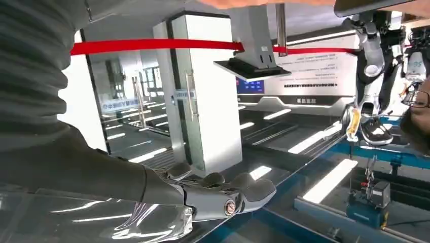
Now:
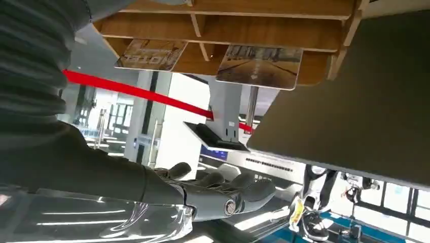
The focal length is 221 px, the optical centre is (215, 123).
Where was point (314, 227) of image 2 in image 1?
[374, 133]
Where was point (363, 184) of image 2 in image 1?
[426, 76]
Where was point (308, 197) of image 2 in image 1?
[364, 104]
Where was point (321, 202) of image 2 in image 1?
[381, 105]
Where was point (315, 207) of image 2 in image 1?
[374, 112]
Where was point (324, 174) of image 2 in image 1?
[381, 75]
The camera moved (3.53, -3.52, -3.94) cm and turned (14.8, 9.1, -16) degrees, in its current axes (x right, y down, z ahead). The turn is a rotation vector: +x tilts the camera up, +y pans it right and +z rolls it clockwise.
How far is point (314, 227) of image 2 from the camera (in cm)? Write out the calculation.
In image 1: (374, 133)
Lens distortion: small
Corrected for the turn = (374, 133) rotated by (-14.8, -9.1, 16) degrees = (319, 226)
Parallax in x = 319 - 314 = 5 px, too small to triangulate
Depth by eye ≈ 196.3 cm
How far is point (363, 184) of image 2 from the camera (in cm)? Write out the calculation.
In image 1: (426, 76)
Lens distortion: small
Corrected for the turn = (426, 76) rotated by (-14.8, -9.1, 16) degrees = (366, 184)
Parallax in x = 366 - 363 = 3 px, too small to triangulate
Depth by eye ≈ 361.9 cm
